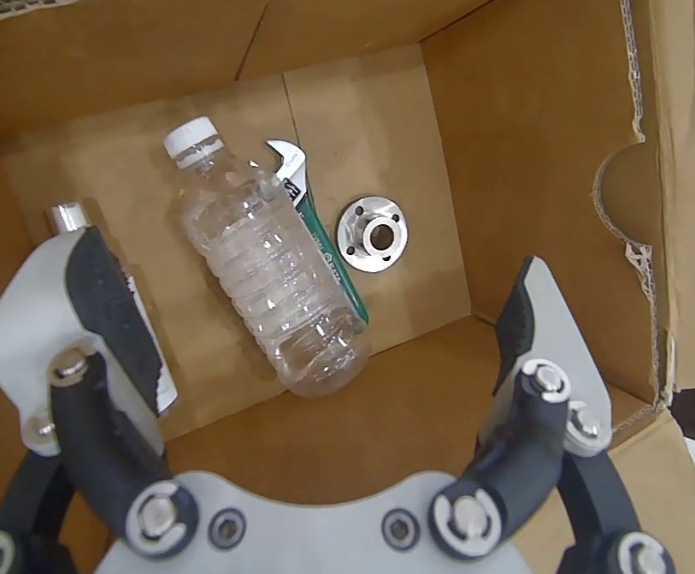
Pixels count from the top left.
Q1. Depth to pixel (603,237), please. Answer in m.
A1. 0.22 m.

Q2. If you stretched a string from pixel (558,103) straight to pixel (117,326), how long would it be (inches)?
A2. 9 in.

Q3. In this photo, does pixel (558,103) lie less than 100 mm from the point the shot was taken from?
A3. No.

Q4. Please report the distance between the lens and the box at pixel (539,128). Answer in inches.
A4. 9 in.

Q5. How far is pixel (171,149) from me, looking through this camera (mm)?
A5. 217 mm.

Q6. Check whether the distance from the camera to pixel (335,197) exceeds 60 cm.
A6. No.

